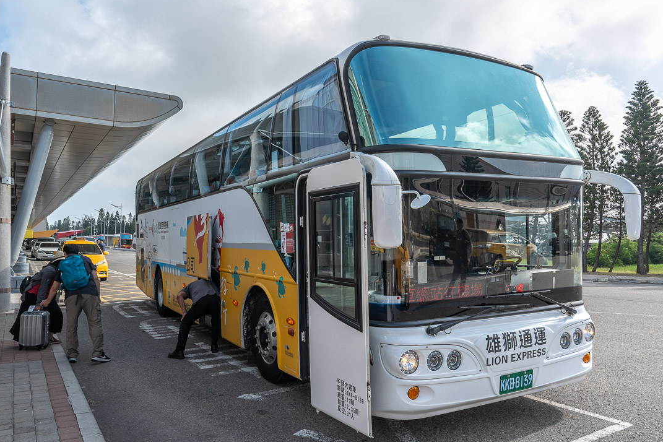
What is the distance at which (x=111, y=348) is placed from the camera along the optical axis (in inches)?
336

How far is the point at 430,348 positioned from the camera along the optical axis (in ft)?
13.0

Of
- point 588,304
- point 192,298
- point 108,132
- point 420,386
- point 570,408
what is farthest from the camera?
point 108,132

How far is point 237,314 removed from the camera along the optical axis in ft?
23.4

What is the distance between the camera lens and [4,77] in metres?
13.9

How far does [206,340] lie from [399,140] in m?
6.39

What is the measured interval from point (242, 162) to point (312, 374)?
136 inches

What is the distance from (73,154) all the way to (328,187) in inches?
909

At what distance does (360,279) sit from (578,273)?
7.99ft

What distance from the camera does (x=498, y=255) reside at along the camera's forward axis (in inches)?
178

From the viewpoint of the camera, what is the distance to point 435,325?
4.04 m

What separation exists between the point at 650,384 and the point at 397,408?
12.3ft

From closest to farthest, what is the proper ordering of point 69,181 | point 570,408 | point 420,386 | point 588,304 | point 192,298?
1. point 420,386
2. point 570,408
3. point 192,298
4. point 588,304
5. point 69,181

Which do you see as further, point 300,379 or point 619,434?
point 300,379

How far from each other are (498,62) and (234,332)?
4969 millimetres

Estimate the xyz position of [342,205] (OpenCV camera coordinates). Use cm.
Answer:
(10, -14, 442)

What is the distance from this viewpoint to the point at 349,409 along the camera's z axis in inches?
163

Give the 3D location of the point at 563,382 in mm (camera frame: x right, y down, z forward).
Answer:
(2177, 1512, 4641)

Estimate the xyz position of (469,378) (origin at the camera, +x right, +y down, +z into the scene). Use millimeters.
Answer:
(1134, 1294, 4073)

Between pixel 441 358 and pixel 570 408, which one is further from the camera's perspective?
pixel 570 408

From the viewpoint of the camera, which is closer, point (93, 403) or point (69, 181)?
point (93, 403)

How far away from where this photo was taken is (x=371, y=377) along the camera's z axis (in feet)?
13.4

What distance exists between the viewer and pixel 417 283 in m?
4.11
